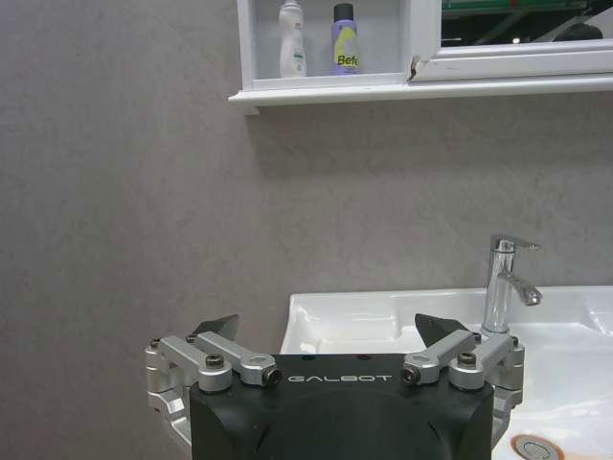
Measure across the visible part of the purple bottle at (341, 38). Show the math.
True span ~ 4.1 cm
Opposite edges: (333, 39), (357, 38)
Span in pixels = sqrt((357 - 333)**2 + (39 - 38)**2) = 24 px
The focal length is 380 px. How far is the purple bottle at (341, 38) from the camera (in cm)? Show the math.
Distance from the camera = focal length * true span / span in pixels = 380 * 4.1 / 24 = 64.9 cm
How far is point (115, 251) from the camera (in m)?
0.792
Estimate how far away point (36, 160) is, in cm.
76.6
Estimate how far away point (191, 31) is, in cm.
71.6
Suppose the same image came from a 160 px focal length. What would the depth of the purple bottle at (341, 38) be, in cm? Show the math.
Distance from the camera = focal length * true span / span in pixels = 160 * 4.1 / 24 = 27.3 cm
